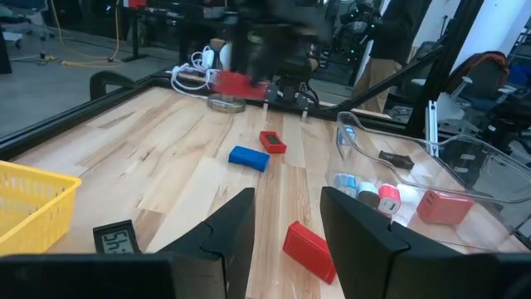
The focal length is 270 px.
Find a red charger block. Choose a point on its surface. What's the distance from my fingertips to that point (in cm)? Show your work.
Where the fingertips would meet: pixel (292, 198), depth: about 11.0 cm
Red charger block: pixel (443, 208), depth: about 35.8 cm
Forward = object depth - fingertip depth = 35.8 - 11.0 = 24.8 cm
Right of the fingertips: about 22.7 cm
Down from the fingertips: about 5.7 cm
Distance = sqrt(forward^2 + right^2 + down^2) = sqrt(24.8^2 + 22.7^2 + 5.7^2) = 34.1 cm
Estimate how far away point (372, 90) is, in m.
0.707
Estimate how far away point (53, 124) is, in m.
0.420
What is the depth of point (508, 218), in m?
0.342
